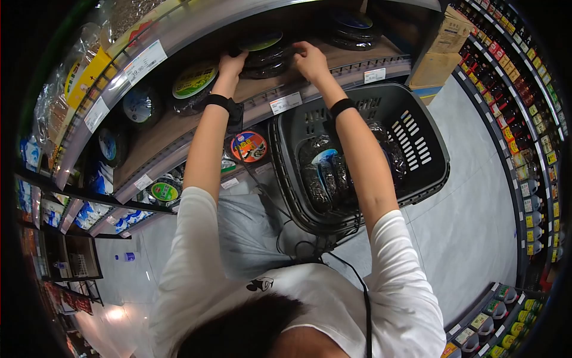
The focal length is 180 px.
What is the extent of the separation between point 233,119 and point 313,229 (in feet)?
1.01

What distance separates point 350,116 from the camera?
27.8cm

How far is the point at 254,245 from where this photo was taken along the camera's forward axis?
0.45 m

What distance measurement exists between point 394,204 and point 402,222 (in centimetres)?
3.5

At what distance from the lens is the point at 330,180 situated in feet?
2.13

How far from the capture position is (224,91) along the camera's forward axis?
0.984 ft

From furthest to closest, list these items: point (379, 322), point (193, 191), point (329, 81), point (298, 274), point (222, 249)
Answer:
point (222, 249)
point (298, 274)
point (329, 81)
point (193, 191)
point (379, 322)

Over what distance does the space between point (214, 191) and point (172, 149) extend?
29.0cm

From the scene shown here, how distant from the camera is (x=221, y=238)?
1.275 feet

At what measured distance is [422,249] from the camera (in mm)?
738

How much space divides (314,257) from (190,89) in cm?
58.2

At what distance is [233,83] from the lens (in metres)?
0.32

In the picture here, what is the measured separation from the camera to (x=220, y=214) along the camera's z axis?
0.41 meters

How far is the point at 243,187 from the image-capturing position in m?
0.92

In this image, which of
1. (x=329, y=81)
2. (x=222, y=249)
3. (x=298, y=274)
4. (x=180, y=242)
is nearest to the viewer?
(x=180, y=242)

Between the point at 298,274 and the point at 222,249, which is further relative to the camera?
the point at 222,249

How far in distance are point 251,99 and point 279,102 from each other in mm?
72

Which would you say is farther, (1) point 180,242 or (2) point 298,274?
(2) point 298,274

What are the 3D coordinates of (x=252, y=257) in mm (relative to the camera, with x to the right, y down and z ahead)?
(-104, 194, 440)

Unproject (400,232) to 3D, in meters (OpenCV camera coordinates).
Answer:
(0.144, 0.068, 0.211)

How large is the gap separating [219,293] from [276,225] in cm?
57.0

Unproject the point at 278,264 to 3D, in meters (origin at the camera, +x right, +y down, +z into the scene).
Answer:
(-0.043, 0.233, 0.484)

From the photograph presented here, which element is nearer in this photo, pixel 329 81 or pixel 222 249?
pixel 329 81
